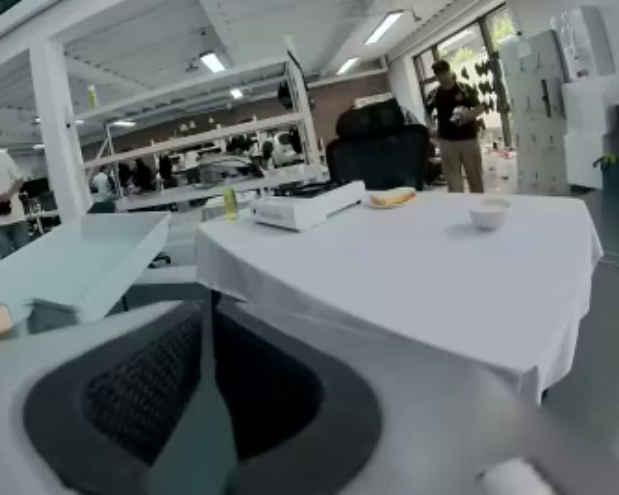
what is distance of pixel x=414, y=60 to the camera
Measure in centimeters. Looks like 509.5 centimetres.
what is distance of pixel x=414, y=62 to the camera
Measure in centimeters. Looks like 512.0 centimetres.
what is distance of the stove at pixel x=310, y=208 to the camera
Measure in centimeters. Looks like 86.1 centimetres.
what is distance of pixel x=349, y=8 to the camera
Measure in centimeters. Looks like 313.5 centimetres.
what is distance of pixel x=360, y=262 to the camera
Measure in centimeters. Looks like 61.5 centimetres.
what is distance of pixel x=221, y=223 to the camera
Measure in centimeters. Looks like 109.6 centimetres.
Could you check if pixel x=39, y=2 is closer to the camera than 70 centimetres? no
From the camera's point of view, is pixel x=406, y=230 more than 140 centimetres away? no
